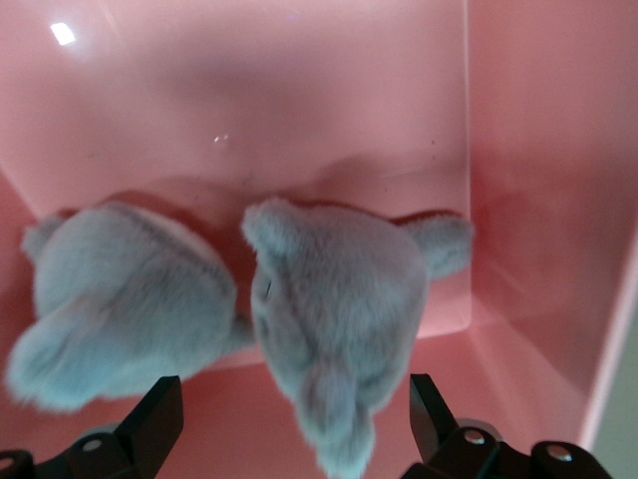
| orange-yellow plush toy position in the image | Not in view. |
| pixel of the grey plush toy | column 339, row 320 |
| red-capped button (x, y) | Not in frame. |
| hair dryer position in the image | Not in view. |
